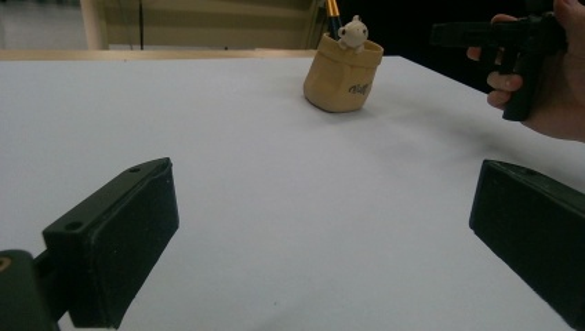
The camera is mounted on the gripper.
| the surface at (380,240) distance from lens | 8 in |
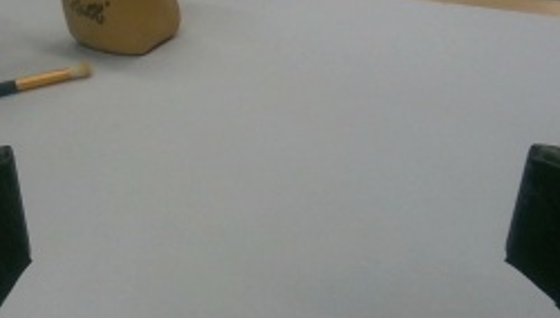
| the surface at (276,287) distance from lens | 7 in |
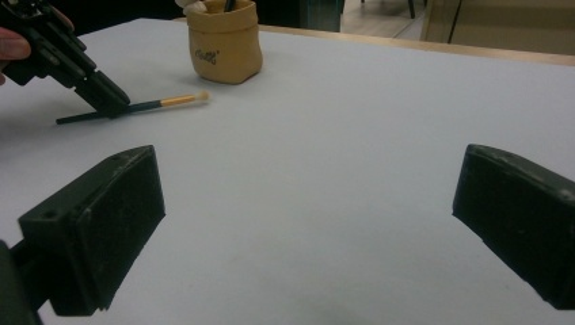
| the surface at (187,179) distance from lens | 9 in |
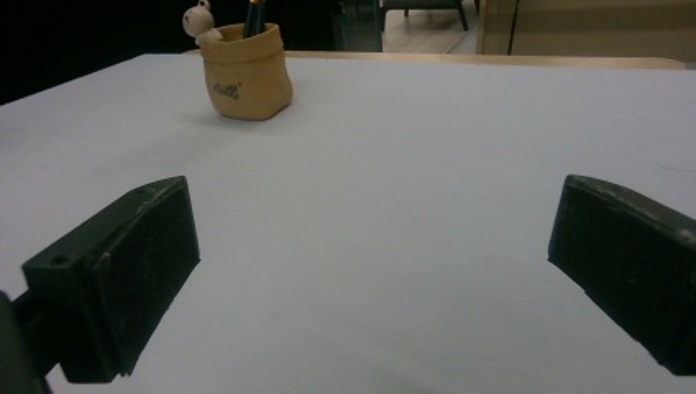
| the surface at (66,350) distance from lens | 2 in |
